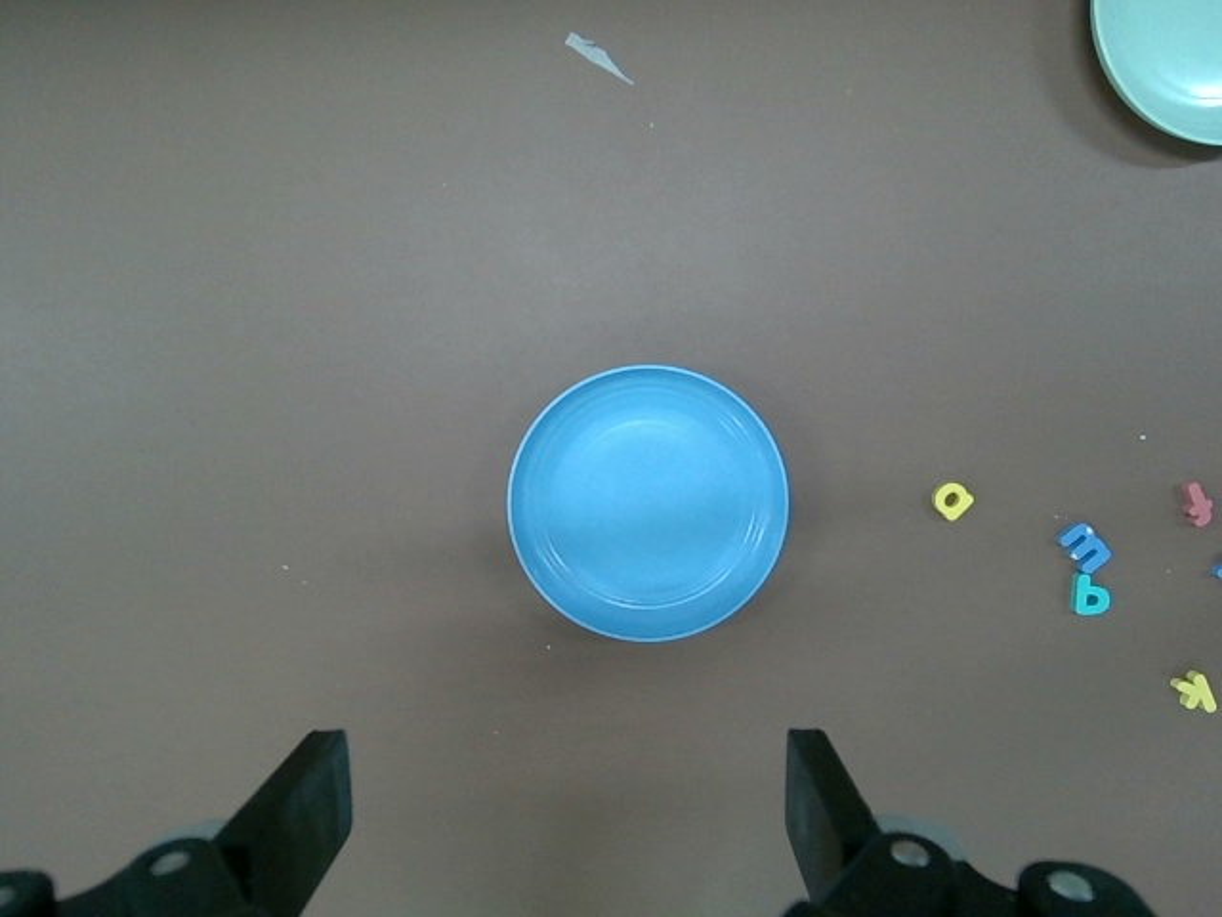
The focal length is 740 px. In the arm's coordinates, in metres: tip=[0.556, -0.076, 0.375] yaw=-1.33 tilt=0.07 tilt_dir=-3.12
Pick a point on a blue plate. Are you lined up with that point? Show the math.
Blue plate: at (648, 503)
Where the gripper would land: (611, 472)
Gap right in the picture ≈ 0.026 m
Gap up in the picture ≈ -0.023 m
Picture right, in the arm's axes = (cos(yaw), sin(yaw)) = (cos(-1.33), sin(-1.33)) = (0.238, -0.971)
Picture up, in the arm's axes = (-sin(yaw), cos(yaw)) = (0.971, 0.238)
Move = gap right * picture right + gap up * picture up = 0.026 * (0.238, -0.971) + (-0.023) * (0.971, 0.238) = (-0.016, -0.031) m
Goal = tip + move = (0.556, -0.076) + (-0.016, -0.031) = (0.540, -0.107) m
Length of the move = sqrt((-0.016)^2 + (-0.031)^2) = 0.035 m
Lined up (within 0.02 m)? 0.035 >= 0.02, so no
